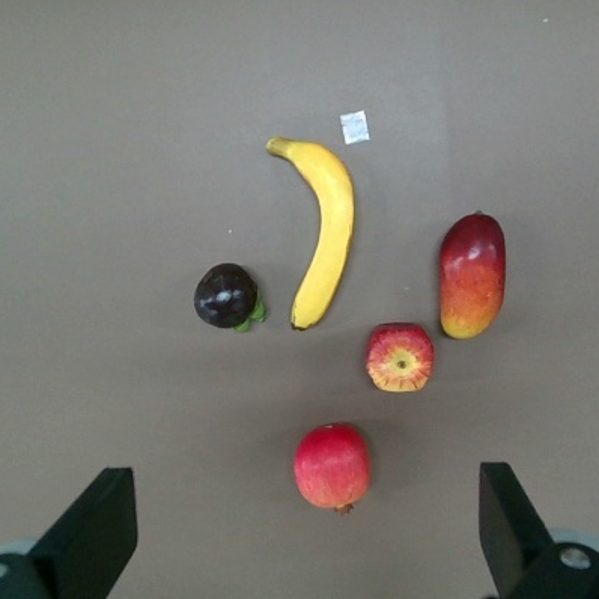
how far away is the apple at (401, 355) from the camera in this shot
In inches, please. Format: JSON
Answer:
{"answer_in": 21.4}
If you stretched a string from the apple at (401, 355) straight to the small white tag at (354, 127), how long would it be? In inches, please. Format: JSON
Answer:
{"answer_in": 9.0}
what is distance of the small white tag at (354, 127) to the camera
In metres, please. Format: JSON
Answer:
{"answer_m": 0.584}
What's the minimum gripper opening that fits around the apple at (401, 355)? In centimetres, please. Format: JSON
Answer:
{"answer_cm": 6.3}
